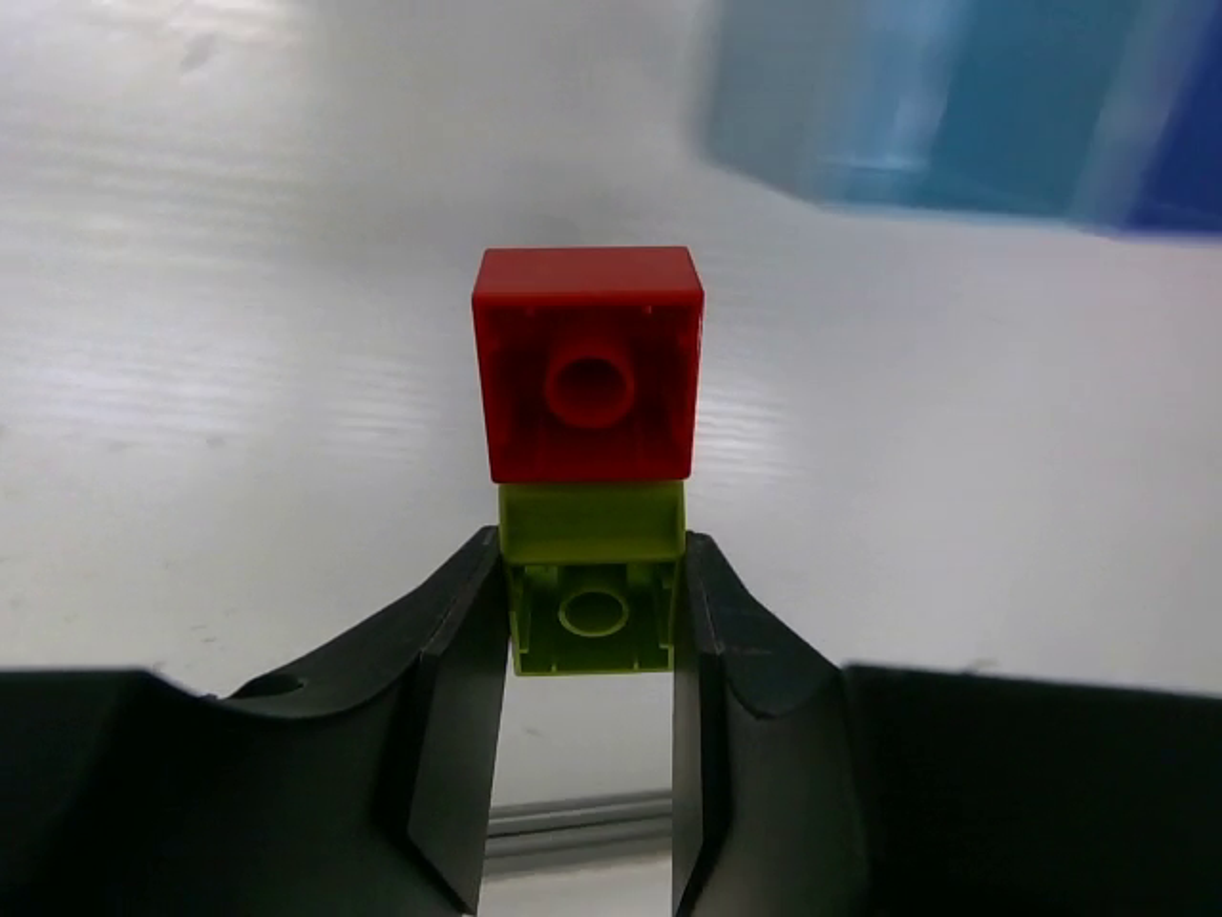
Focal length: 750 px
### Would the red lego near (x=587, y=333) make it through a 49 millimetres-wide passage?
yes

